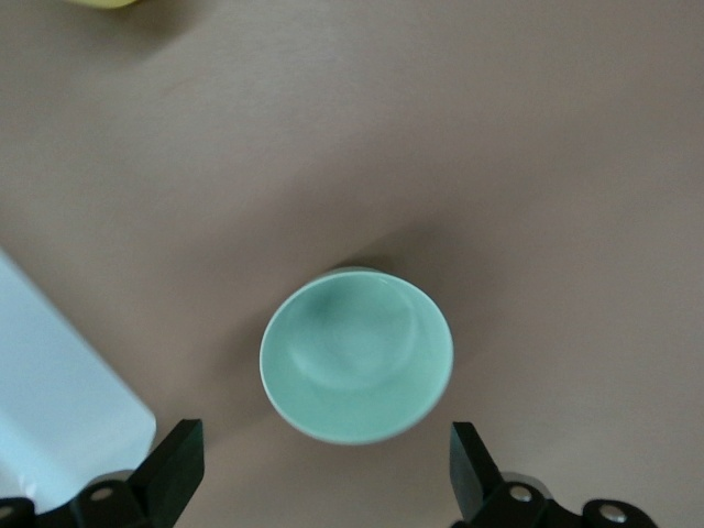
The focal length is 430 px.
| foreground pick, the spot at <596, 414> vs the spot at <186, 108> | the spot at <186, 108> |
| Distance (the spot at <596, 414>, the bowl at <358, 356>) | 20.7cm |
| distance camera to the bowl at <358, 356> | 30.8cm |
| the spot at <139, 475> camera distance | 11.5cm |
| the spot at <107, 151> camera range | 24.8cm |
